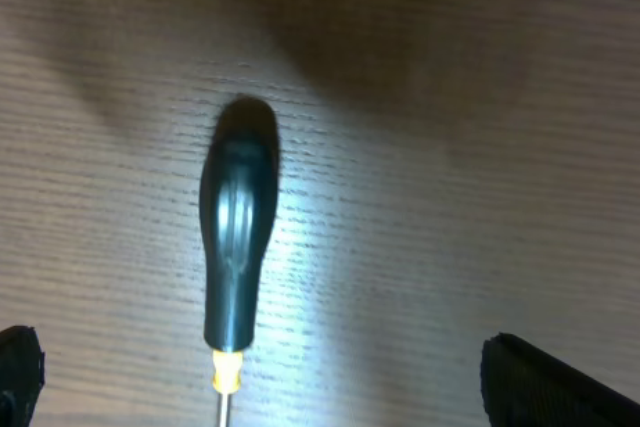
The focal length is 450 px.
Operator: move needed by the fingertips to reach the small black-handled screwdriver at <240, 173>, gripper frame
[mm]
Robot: left by 6 millimetres, then up by 21 millimetres, then forward by 49 millimetres
